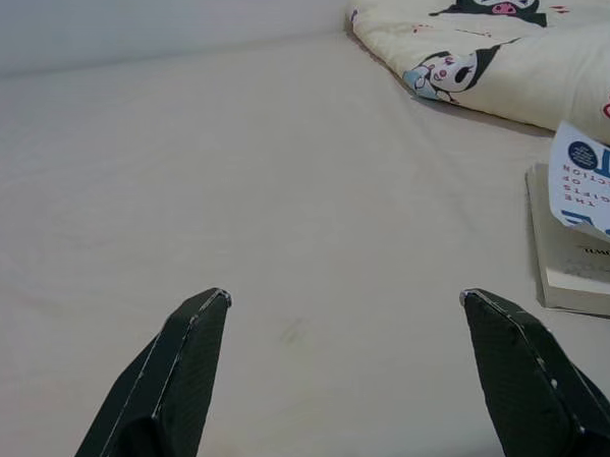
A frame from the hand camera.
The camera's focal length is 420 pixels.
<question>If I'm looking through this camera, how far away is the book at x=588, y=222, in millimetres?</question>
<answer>~337mm</answer>
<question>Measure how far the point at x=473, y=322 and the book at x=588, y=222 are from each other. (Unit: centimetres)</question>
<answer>~30.1cm</answer>
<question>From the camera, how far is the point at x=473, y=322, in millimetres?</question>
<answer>~106mm</answer>
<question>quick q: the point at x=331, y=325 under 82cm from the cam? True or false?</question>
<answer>true</answer>
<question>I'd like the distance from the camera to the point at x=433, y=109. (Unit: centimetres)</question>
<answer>~60.2cm</answer>
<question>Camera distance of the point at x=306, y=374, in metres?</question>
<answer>~0.304m</answer>
